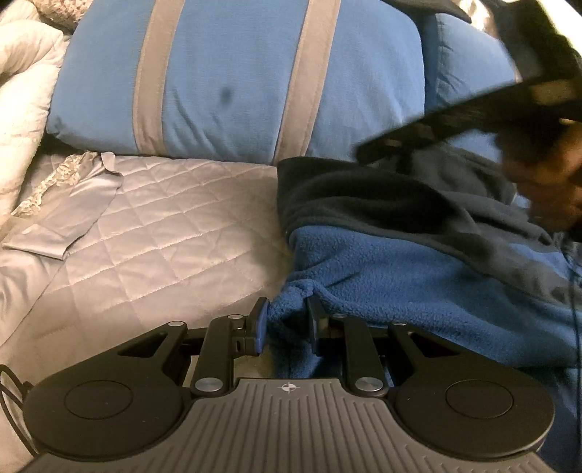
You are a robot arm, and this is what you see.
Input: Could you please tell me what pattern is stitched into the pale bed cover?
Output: A quilted diamond pattern
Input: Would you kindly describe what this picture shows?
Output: A bed with a pale quilted cover holds blue pillows with light stripes and a crumpled blue and dark grey fabric item, with black gripper parts in the foreground and a blurred hand holding a dark device at the right.
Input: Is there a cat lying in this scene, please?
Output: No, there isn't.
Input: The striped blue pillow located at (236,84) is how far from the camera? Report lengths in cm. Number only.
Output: 26.8
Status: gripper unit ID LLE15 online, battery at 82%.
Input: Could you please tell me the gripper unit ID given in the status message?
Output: LLE15
